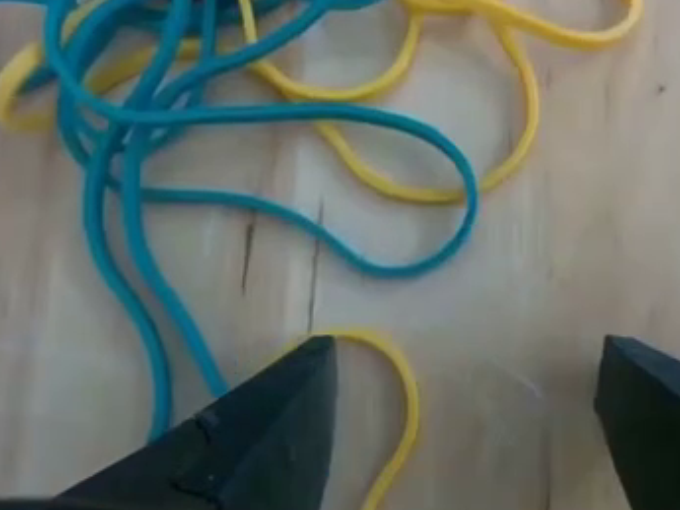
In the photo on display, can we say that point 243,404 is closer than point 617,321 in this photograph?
Yes

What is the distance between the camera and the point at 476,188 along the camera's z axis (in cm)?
11.2

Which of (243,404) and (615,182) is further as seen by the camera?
(615,182)

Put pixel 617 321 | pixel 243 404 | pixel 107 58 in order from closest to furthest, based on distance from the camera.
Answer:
pixel 243 404, pixel 617 321, pixel 107 58

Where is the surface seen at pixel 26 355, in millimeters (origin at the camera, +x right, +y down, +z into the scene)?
(-56, 18, 123)

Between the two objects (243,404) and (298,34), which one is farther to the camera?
(298,34)

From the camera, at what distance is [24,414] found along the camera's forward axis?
0.121 meters

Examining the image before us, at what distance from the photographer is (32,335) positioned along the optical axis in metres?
0.123

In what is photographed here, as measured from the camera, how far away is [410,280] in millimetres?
112

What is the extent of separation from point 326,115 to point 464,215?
0.031 meters

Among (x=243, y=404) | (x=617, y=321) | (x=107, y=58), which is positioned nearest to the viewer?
(x=243, y=404)

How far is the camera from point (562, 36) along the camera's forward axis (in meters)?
0.112

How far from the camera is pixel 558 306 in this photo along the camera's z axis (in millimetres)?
107

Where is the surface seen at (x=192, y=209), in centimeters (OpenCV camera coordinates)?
(-2.6, -0.8, 12.2)

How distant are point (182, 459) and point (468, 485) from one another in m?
0.055

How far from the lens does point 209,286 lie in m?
0.119

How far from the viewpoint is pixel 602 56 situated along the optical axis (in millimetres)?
114

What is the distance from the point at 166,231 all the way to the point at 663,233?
0.291ft

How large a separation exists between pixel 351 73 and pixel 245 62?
0.76 inches

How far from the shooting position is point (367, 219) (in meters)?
0.116

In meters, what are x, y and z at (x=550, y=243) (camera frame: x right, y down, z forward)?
(0.037, -0.002, 0.109)
